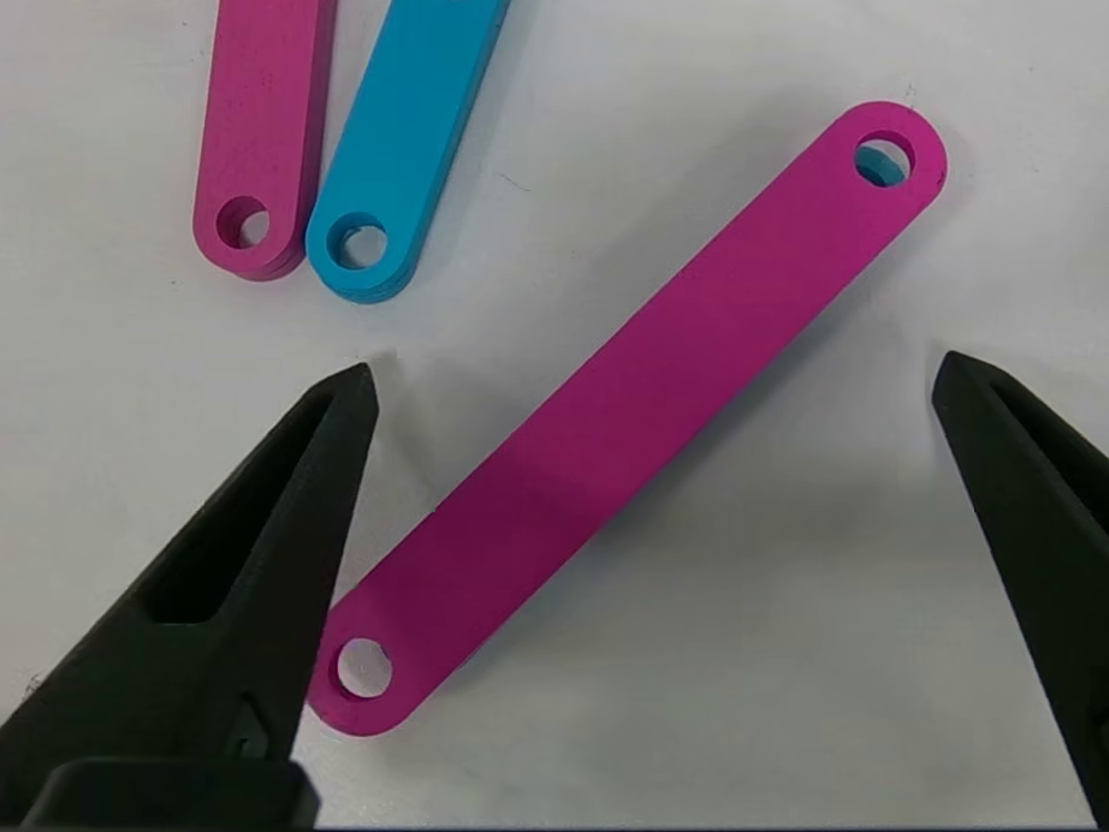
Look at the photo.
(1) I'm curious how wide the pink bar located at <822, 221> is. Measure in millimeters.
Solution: 19 millimeters.
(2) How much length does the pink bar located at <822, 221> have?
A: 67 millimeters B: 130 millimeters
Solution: B: 130 millimeters
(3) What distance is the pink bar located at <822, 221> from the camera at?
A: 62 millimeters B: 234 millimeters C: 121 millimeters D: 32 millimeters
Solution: C: 121 millimeters
